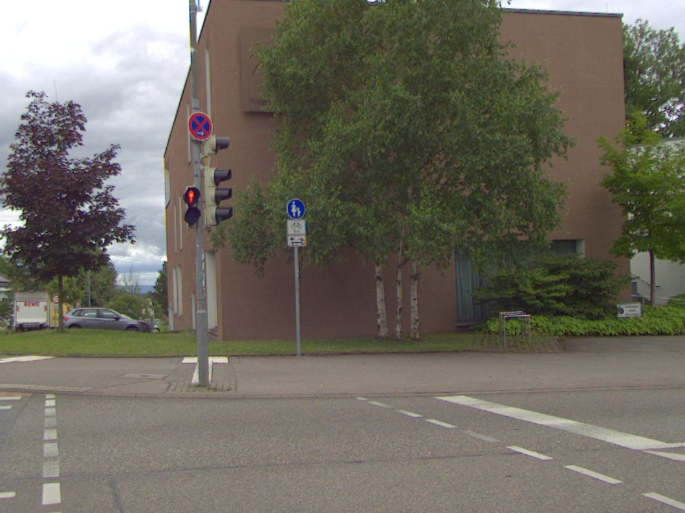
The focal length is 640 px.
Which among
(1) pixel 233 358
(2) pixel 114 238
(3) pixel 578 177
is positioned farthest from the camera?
(3) pixel 578 177

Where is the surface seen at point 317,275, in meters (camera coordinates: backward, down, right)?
(-19.67, 0.57, -0.79)

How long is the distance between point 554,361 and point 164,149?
29.2m

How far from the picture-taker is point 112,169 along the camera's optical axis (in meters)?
21.3

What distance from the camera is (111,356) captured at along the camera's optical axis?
40.0 feet

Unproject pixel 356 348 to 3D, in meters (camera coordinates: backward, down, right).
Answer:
(-13.91, 1.92, 0.26)

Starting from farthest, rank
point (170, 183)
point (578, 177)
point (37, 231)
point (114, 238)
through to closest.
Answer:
point (170, 183), point (578, 177), point (114, 238), point (37, 231)

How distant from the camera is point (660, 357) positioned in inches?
545

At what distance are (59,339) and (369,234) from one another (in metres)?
8.08

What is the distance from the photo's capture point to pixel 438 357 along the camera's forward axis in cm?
1287

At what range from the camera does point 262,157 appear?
63.0ft

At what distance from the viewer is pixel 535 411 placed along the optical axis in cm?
774

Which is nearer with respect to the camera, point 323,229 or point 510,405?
point 510,405

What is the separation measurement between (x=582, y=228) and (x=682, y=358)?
9.15 meters

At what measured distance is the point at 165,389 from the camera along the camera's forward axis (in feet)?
28.1

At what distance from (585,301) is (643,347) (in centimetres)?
448

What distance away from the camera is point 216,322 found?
1874 cm

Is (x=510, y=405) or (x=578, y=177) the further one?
(x=578, y=177)

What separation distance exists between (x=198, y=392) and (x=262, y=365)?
114 inches

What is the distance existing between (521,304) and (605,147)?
5.45m

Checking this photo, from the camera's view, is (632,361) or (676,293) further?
(676,293)

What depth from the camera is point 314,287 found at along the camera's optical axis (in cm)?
1959

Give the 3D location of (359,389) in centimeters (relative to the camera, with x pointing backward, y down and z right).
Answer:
(-914, 183, 21)
